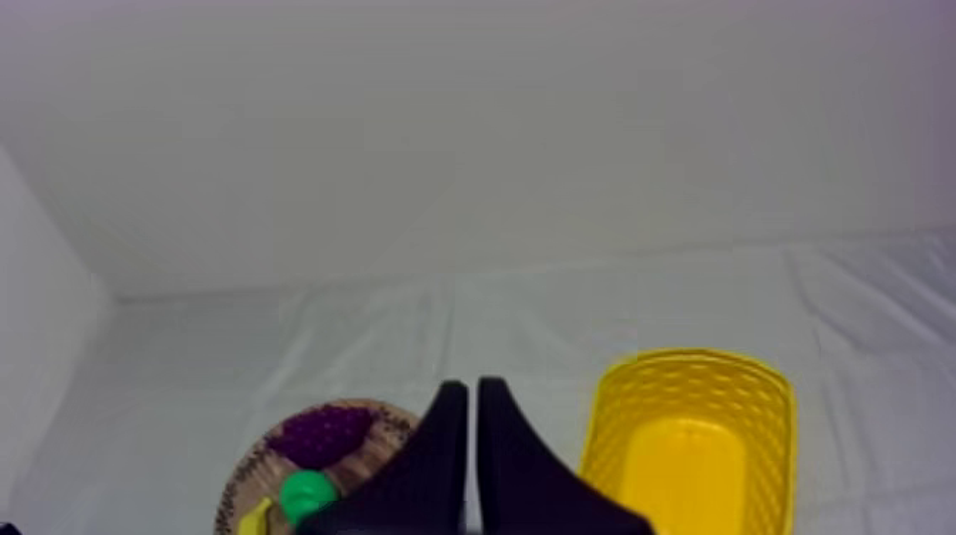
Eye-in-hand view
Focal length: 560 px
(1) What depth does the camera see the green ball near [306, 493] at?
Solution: around 50.2cm
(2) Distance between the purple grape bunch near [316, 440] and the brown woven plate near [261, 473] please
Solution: around 10.3cm
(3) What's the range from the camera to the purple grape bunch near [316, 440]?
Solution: around 56.3cm
